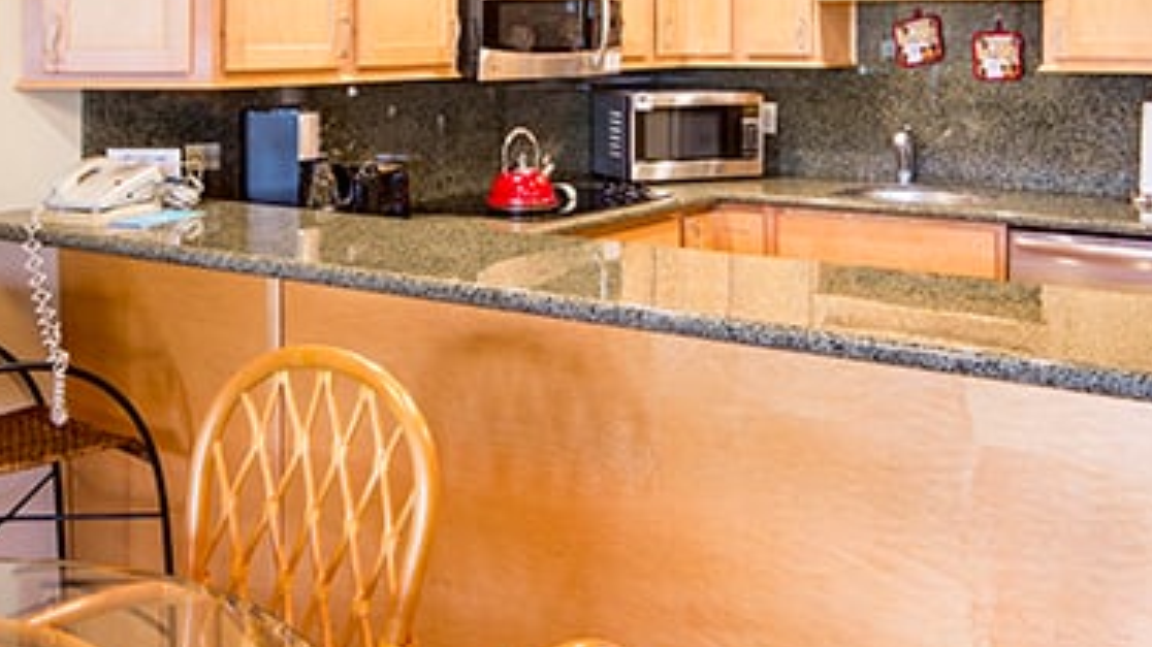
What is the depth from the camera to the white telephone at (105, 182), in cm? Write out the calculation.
Edges: (53, 185), (167, 185)
True size across the line of sight ≈ 25.8 cm
Size in the image = 167 - 53 = 114 px
Focal length ≈ 1610 px
Depth = focal length · true size / size in the image = 1610 · 25.8 / 114 = 364.4 cm
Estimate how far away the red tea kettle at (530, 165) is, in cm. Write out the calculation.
Edges: (525, 125), (525, 216)
True size across the line of sight ≈ 26.1 cm
Size in the image = 216 - 125 = 91 px
Depth = focal length · true size / size in the image = 1610 · 26.1 / 91 = 461.8 cm
